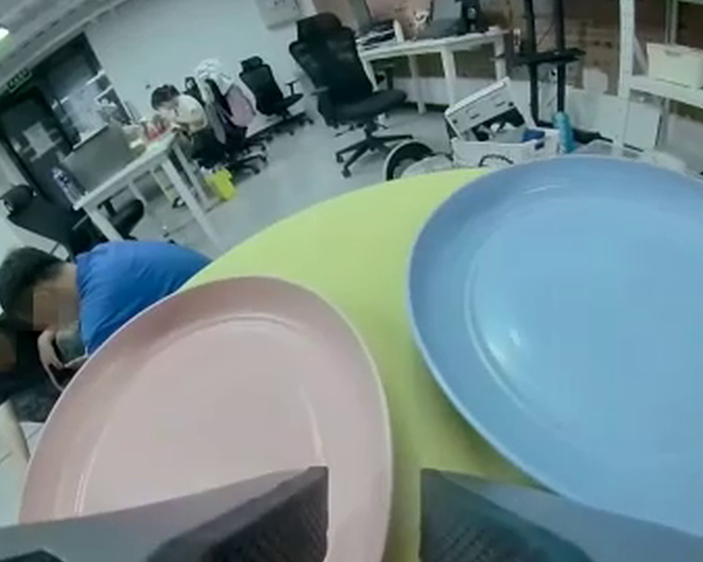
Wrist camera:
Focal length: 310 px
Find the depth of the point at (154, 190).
Close to 3658 mm.
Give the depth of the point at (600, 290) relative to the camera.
Estimated at 151 mm.
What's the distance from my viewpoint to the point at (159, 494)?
Estimated at 135 mm.
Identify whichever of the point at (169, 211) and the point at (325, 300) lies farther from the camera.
The point at (169, 211) is further away.
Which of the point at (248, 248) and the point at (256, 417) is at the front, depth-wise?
Looks like the point at (256, 417).
